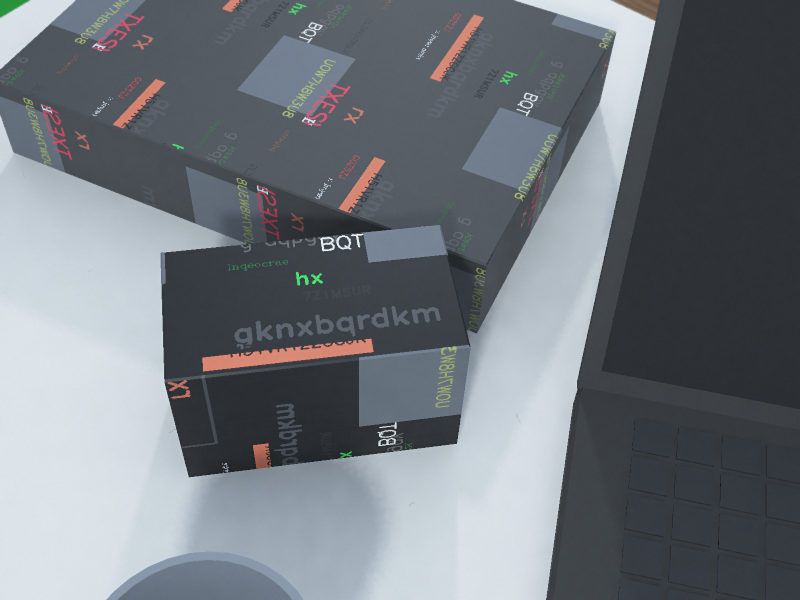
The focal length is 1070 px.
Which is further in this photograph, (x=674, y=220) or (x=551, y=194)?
(x=551, y=194)

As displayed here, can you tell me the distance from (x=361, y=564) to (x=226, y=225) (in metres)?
0.191

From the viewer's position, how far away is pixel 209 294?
1.402 ft

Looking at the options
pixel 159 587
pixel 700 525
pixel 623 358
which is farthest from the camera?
pixel 623 358

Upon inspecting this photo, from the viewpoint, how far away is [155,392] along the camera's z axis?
0.487 meters

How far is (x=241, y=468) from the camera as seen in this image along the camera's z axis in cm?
46.1

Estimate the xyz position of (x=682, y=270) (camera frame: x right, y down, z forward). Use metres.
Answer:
(0.120, -0.013, 0.455)

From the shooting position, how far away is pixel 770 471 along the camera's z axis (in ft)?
1.498

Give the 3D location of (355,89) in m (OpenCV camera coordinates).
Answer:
(-0.022, -0.106, 0.541)

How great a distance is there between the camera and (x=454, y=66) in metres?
0.554

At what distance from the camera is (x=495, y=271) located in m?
0.497

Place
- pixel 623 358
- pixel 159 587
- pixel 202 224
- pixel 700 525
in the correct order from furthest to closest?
pixel 202 224 → pixel 623 358 → pixel 700 525 → pixel 159 587

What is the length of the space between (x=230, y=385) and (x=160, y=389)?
0.294 ft

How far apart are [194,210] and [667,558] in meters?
0.282

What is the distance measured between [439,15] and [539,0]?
12.2 cm

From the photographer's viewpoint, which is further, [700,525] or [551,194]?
[551,194]

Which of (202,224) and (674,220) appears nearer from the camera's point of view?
(674,220)

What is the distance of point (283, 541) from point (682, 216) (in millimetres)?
215

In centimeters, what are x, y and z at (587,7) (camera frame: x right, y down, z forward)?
(11.8, -18.4, 67.2)

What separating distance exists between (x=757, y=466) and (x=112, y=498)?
275mm

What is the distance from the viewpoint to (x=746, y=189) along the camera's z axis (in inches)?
17.31

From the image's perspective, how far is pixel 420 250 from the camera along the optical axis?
44.5 cm

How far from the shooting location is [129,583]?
0.348 metres
